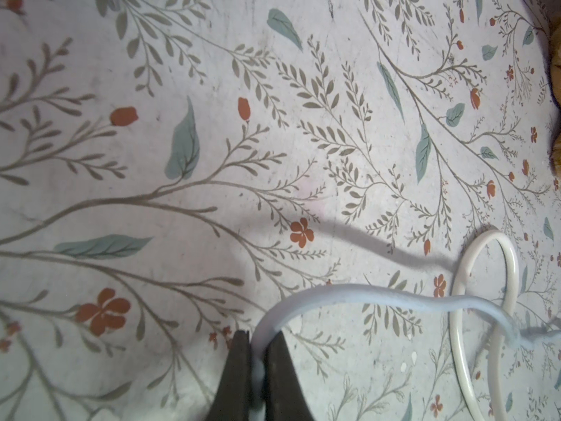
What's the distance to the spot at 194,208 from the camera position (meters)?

0.098 m.

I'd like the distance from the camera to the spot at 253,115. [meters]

0.111 m.

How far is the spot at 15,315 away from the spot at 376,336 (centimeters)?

16.6 cm.

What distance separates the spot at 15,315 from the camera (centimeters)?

7.1 cm.

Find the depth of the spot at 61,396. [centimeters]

7.6 cm.

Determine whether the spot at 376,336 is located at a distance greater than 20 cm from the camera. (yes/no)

No.

